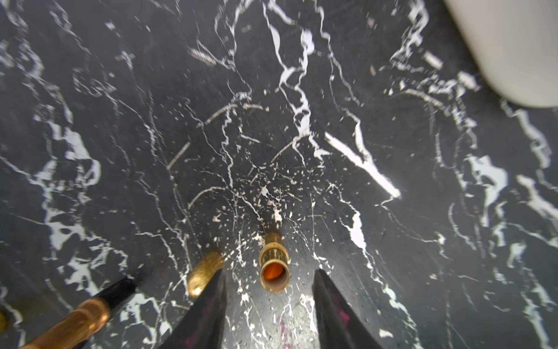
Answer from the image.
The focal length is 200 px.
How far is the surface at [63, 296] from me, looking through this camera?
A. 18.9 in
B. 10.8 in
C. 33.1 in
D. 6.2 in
D
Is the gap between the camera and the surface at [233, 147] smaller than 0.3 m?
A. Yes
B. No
A
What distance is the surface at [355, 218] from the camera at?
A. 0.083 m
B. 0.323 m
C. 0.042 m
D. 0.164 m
D
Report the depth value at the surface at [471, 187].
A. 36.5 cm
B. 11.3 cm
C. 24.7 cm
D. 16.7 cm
D
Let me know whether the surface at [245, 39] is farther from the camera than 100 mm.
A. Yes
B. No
A
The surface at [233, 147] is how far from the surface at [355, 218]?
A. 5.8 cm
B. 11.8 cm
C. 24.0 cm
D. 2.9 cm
B
